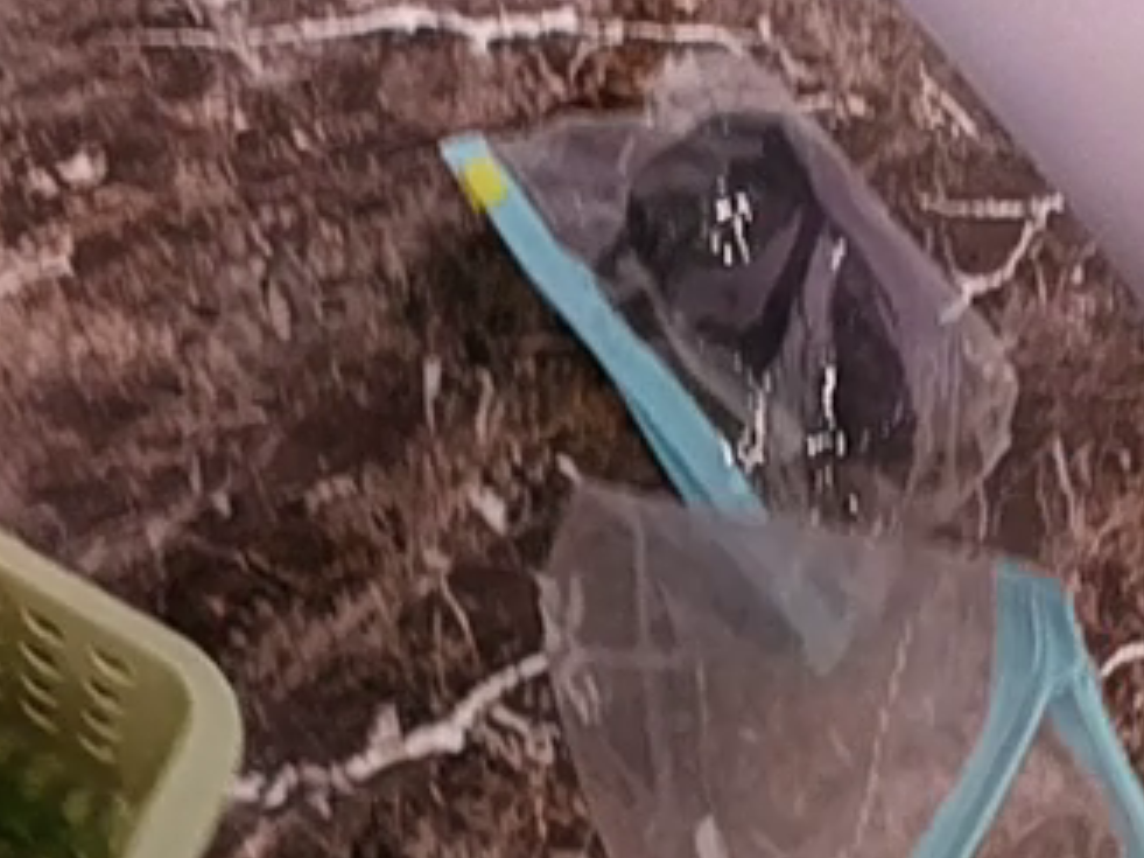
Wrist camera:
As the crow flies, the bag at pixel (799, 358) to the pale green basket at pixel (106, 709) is 8.8 inches.
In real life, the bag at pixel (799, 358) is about 6.2 inches long.
